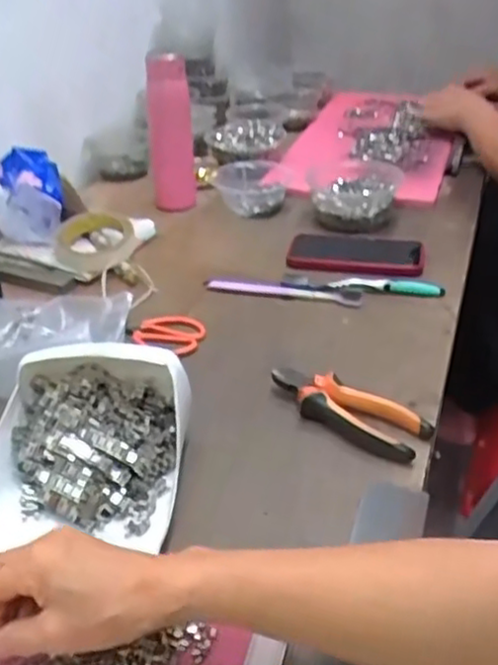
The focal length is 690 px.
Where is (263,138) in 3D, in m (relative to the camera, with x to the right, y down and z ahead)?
(0.023, -0.321, 1.147)

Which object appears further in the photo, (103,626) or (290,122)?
(290,122)

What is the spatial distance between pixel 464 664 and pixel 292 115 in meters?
1.226

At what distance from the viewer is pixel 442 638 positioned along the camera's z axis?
359mm

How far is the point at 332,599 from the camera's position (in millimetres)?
370

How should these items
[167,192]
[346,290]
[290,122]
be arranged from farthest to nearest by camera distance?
[290,122], [167,192], [346,290]

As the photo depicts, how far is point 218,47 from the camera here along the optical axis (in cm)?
144.6

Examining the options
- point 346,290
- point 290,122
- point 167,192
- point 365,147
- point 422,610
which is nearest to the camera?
point 422,610

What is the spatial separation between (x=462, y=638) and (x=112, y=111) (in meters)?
1.047

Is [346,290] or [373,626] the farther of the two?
[346,290]

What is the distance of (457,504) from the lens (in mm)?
1477

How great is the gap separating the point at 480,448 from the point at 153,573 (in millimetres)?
1159

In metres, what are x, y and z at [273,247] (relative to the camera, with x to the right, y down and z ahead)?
(0.032, -0.114, 0.937)

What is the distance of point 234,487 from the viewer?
0.558m

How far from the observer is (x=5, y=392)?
61.6 cm

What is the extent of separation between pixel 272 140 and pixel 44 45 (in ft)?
1.299

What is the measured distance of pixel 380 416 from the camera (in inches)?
24.28

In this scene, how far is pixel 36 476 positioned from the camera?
53.0cm

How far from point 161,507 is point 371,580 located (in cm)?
20.4

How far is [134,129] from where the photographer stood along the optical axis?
1205mm

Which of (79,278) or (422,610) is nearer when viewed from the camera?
(422,610)

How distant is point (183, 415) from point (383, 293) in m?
0.338

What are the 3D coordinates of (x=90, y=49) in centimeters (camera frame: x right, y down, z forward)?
(-26.4, -46.9, 114.5)
